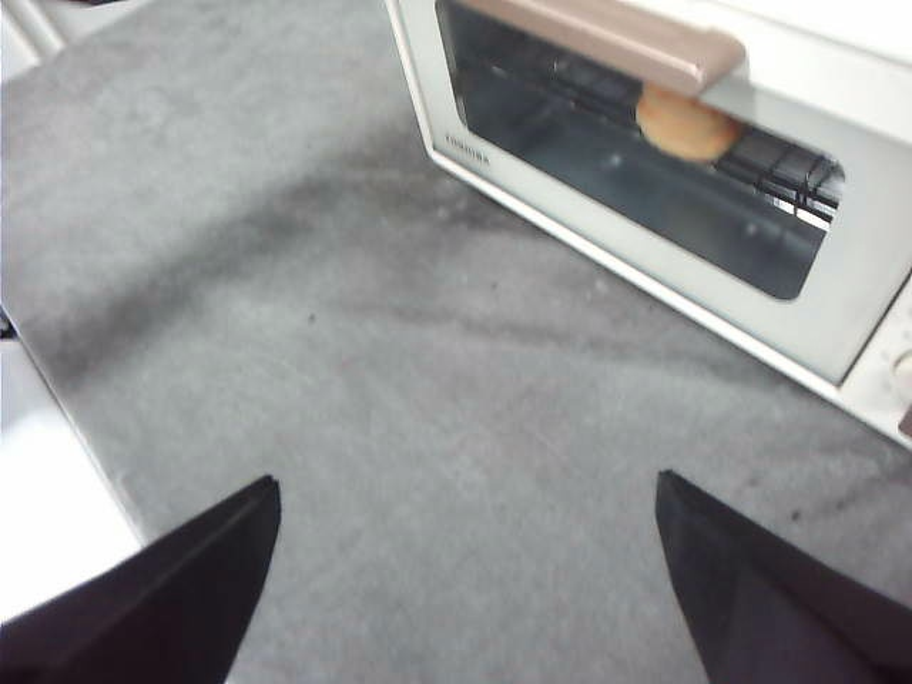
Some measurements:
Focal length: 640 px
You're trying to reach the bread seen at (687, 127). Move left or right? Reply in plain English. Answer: Relative to the end effector, the bread seen at (687, 127) falls on the right.
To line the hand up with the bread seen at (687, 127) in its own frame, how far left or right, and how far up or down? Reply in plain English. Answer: The alignment correction needed for the bread seen at (687, 127) in the gripper frame is 0.103 m to the right and 0.056 m up.
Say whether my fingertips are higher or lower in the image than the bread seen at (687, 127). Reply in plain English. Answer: In the image, the fingertips appear lower than the bread seen at (687, 127).
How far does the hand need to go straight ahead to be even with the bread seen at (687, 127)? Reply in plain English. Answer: The axial distance from the jaws to the bread seen at (687, 127) is 0.214 m.
